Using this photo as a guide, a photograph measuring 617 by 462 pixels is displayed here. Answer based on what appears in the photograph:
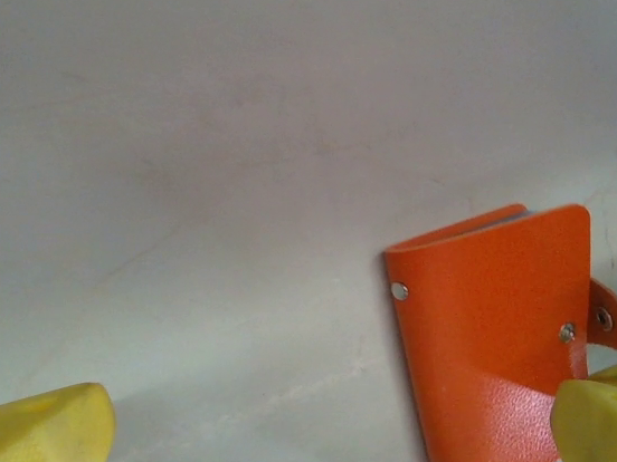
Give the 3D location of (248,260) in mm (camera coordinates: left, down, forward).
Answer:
(19, 9, 138)

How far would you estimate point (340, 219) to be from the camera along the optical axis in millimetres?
148

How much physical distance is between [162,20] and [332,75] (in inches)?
2.09

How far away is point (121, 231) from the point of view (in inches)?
4.92

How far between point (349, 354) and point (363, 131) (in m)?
0.077

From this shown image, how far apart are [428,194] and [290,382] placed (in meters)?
0.083

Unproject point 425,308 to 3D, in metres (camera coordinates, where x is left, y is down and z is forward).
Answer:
(-0.039, 0.026, 0.145)

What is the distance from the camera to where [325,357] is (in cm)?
15.0

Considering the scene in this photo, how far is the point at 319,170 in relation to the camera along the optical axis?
145 mm

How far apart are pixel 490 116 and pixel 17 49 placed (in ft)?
0.504

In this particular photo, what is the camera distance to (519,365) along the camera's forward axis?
158 mm

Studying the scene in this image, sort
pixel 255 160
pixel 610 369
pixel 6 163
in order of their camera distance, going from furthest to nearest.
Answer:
pixel 610 369 > pixel 255 160 > pixel 6 163

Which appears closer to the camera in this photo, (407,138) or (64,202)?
(64,202)

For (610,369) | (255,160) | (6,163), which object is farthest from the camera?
(610,369)

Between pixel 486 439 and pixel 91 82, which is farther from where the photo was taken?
pixel 486 439

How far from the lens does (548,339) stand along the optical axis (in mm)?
162

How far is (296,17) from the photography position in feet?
0.456

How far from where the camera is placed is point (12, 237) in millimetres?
116

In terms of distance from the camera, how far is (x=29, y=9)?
4.51 inches

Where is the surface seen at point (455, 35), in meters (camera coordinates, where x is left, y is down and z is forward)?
(-0.054, -0.072, 0.160)

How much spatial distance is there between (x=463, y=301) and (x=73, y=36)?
14.0cm

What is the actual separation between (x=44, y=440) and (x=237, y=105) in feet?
0.320

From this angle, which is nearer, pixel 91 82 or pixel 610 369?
pixel 91 82
